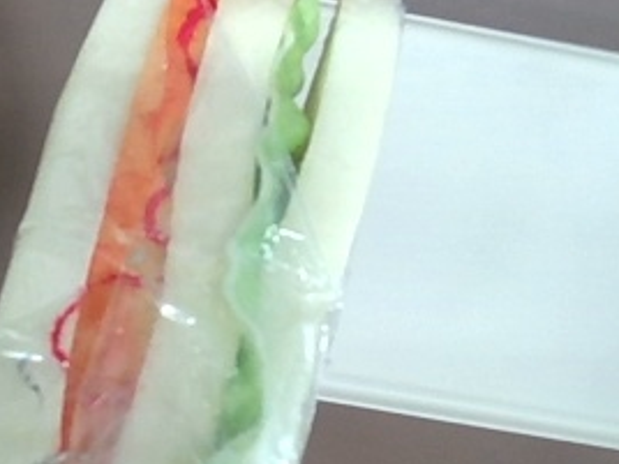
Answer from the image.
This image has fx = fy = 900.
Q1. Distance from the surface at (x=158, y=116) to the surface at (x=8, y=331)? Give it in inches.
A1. Approximately 1.3 inches.

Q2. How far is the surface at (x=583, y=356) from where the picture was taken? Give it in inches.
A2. Approximately 25.6 inches.

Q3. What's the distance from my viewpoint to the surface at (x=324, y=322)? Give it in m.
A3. Approximately 0.109 metres.

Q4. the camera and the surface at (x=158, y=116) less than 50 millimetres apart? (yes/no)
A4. No.

